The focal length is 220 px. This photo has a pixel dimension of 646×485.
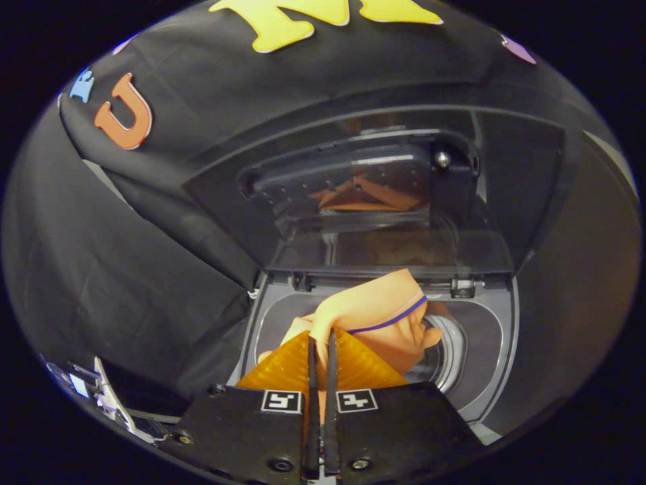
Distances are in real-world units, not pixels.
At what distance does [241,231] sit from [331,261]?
11.3 cm

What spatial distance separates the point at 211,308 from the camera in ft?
3.245

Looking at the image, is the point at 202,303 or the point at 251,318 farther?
the point at 202,303

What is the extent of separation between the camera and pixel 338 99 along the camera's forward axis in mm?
327

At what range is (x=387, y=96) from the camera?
30.4 centimetres

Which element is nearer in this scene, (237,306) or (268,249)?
(268,249)

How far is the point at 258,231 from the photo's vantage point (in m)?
0.236

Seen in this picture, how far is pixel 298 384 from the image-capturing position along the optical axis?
7.6cm

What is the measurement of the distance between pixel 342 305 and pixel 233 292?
1.122m

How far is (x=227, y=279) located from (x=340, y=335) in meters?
1.091

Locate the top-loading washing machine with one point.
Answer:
(494, 363)

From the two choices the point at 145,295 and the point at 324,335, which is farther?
the point at 145,295

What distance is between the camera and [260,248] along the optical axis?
26.5 centimetres

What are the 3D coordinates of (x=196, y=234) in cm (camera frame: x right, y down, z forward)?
(-52.9, -3.8, 79.9)

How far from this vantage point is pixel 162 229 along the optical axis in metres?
0.812

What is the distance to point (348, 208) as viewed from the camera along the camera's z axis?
7.02 inches

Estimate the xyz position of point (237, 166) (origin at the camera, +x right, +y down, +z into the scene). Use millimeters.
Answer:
(-73, -74, 163)

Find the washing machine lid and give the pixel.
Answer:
(372,195)

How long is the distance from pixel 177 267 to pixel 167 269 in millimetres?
58
